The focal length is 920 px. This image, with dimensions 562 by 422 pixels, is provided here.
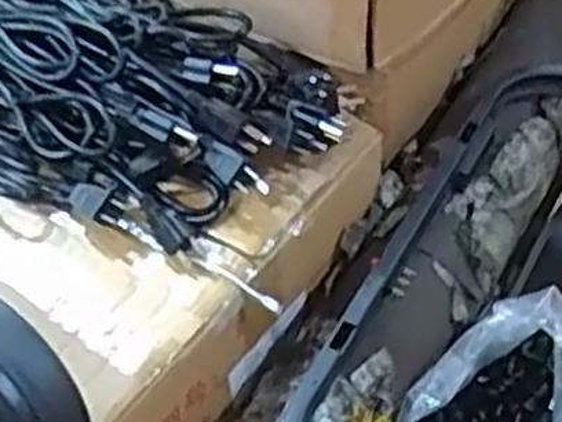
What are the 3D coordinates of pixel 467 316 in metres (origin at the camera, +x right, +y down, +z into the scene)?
(0.163, 0.092, 0.791)

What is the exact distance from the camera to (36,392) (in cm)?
55.7

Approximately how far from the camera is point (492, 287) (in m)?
0.805

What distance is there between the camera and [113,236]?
713mm

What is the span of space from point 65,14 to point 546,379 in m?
0.504

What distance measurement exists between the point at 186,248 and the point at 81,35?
19.5cm

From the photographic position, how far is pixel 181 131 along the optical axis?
70.5 centimetres

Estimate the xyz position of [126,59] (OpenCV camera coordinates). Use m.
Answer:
(-0.115, -0.115, 0.741)

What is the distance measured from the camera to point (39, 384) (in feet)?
1.839

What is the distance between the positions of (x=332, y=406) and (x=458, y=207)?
216mm

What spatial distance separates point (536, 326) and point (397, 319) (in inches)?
4.80

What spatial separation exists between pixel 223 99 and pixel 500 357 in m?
0.325

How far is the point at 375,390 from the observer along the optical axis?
718 mm

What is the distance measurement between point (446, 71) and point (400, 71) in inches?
4.31

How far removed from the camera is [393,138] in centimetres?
88.2

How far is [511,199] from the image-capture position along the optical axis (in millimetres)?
829

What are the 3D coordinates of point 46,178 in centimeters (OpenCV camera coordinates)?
(-17.7, -2.4, 74.9)

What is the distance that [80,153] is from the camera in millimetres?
726
